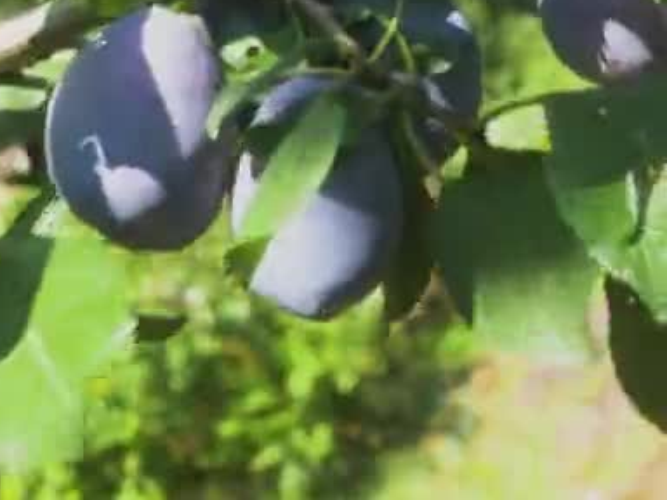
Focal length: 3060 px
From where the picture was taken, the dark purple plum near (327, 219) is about 55.3 centimeters away.
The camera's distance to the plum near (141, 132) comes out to 56.2 centimeters.
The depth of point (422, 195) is 57.7 centimeters.
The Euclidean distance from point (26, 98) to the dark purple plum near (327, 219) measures 11.4 centimeters.
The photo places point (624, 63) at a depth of 58.0 centimeters.
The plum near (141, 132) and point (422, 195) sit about 5.6 centimeters from each other.
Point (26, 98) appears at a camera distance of 64.8 centimeters.
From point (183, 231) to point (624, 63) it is 9.0 centimeters.
